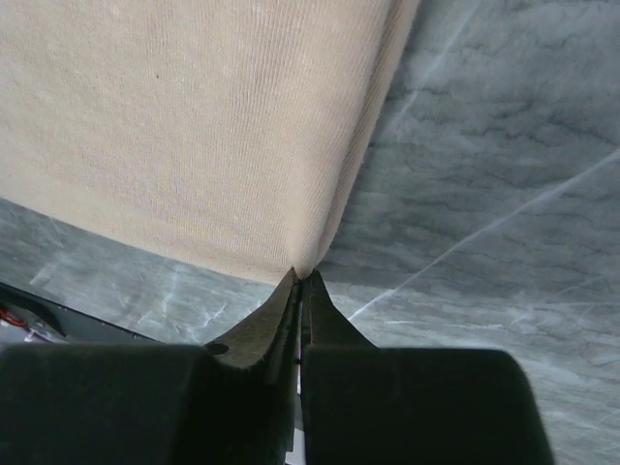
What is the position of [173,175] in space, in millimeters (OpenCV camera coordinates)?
(-47, -18, 124)

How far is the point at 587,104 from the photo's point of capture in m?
0.072

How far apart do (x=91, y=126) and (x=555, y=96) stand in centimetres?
12.6

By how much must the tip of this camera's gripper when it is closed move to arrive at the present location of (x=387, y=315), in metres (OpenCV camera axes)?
(0.034, 0.017, 0.010)

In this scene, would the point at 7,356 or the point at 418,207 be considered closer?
the point at 7,356

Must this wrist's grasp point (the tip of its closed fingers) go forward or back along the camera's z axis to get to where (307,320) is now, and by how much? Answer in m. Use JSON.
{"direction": "back", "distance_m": 0.056}

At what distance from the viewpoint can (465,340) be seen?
0.507ft

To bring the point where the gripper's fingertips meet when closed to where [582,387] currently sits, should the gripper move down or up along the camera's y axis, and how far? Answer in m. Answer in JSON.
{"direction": "down", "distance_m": 0.046}

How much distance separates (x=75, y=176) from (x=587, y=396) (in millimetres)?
226

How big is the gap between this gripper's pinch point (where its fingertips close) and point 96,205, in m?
0.094

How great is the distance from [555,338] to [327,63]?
0.402ft

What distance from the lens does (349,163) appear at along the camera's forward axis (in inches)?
3.86

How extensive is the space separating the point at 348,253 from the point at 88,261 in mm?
177

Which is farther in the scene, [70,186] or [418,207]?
[70,186]

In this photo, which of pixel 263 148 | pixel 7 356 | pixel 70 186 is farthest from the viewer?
pixel 70 186

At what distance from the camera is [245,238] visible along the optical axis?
140 mm

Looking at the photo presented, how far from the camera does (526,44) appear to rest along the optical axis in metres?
0.067

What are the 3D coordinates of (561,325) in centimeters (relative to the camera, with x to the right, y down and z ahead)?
(8.2, 3.2, 12.6)

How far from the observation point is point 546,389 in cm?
16.4

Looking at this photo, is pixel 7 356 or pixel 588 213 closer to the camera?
pixel 7 356

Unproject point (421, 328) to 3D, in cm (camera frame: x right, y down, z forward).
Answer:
(4.3, 4.1, 15.8)

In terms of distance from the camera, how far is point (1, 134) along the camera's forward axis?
0.455 feet

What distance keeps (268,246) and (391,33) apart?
0.284 feet

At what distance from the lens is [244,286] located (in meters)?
0.183

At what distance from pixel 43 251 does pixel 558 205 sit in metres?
0.282

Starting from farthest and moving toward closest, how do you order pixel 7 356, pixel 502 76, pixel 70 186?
pixel 70 186
pixel 502 76
pixel 7 356

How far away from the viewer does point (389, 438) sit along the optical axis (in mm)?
29
